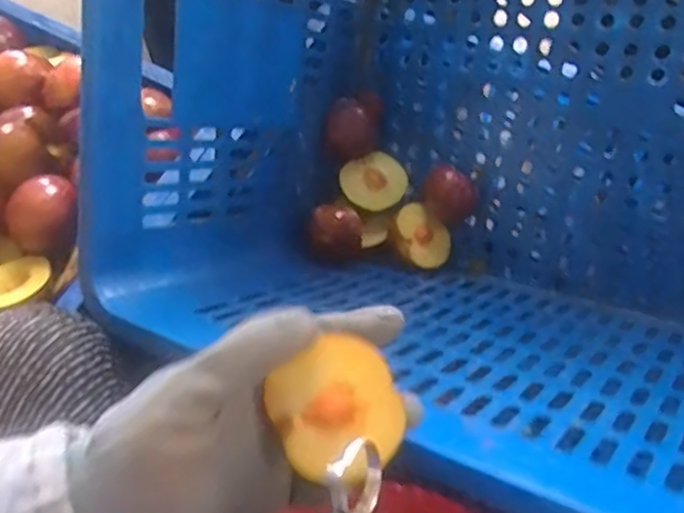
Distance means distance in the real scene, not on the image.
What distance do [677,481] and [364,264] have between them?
339 mm

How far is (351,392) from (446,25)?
0.422 m

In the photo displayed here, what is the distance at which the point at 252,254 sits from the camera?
0.552 metres

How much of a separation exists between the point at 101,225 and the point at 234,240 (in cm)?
12.0

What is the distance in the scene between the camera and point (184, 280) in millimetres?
494

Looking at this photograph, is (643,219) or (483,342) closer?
(483,342)

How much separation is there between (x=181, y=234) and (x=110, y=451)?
0.879ft

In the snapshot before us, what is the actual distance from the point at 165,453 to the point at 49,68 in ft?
1.496

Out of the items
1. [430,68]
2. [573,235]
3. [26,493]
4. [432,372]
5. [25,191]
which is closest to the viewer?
[26,493]

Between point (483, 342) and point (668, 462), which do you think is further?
point (483, 342)

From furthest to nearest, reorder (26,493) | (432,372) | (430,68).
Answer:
1. (430,68)
2. (432,372)
3. (26,493)

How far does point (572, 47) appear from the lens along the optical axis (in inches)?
21.41

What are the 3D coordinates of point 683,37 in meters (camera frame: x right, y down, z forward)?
(0.254, -0.163, 0.499)

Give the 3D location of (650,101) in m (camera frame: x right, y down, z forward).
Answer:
(0.238, -0.120, 0.518)

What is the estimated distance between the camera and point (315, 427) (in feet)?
0.928

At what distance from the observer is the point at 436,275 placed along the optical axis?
0.599 meters

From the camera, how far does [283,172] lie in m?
0.625

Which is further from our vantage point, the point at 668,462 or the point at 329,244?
the point at 329,244

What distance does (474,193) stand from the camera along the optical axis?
593 mm

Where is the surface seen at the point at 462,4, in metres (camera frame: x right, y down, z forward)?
(0.106, -0.222, 0.589)

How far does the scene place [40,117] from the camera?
0.558 meters

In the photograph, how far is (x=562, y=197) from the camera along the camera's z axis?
56.6cm

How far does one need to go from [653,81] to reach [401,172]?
0.223 meters
